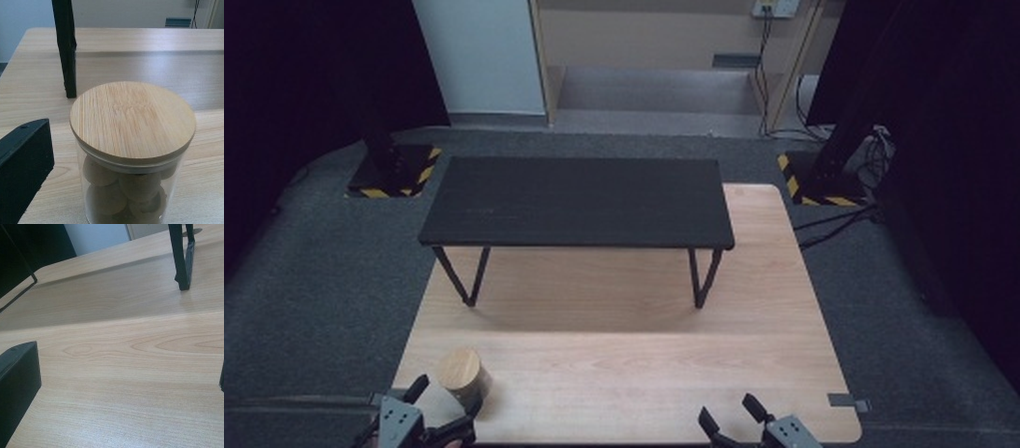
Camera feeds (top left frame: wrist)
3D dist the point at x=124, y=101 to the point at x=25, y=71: 313 mm
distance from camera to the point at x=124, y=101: 132 mm
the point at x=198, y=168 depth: 206 mm
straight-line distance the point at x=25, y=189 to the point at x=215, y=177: 182 mm
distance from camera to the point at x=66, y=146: 235 mm
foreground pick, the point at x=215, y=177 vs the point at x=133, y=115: the point at x=133, y=115
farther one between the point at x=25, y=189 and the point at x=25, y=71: the point at x=25, y=71
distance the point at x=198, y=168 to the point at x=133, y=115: 126 mm
